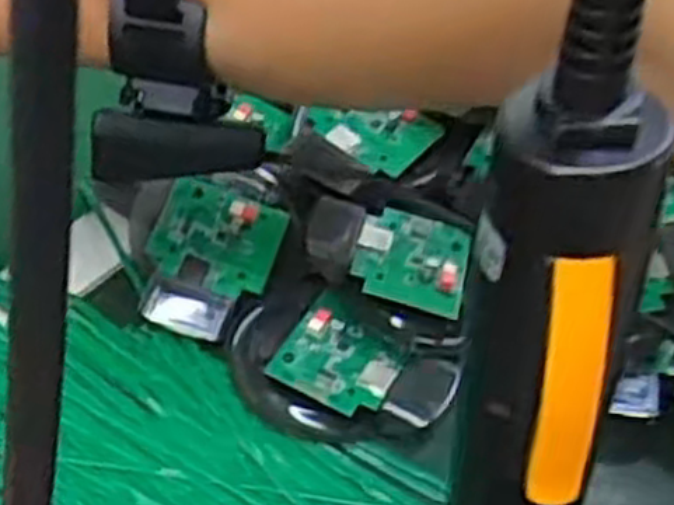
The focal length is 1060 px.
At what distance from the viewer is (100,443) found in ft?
1.501

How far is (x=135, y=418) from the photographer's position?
47.0 centimetres

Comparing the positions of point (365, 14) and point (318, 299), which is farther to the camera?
point (318, 299)

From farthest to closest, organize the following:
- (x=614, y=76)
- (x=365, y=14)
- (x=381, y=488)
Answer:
1. (x=381, y=488)
2. (x=365, y=14)
3. (x=614, y=76)

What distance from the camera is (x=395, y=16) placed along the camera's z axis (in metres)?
0.375

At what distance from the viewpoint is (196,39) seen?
392 millimetres

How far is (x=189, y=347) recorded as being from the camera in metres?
0.501

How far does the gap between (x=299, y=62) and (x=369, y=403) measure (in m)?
0.162

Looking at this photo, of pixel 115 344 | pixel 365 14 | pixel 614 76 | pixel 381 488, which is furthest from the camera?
pixel 115 344

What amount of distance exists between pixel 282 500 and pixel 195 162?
146mm

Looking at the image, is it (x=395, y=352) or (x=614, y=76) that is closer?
(x=614, y=76)

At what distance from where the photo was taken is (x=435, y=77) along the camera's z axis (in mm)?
394

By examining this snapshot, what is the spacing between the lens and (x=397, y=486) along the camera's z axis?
457 mm

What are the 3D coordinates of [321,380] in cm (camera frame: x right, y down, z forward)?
(-0.7, 5.8, 47.8)

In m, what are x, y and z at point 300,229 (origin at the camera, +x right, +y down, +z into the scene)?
(-0.018, -0.011, 0.522)

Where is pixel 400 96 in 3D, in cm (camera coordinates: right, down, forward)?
(2.3, -5.8, 40.4)

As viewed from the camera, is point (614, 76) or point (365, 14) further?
point (365, 14)

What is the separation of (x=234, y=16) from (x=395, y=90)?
2.61 inches

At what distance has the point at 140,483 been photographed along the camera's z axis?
444mm

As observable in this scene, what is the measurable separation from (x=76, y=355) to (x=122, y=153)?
119 millimetres

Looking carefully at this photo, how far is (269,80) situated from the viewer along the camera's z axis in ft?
1.332
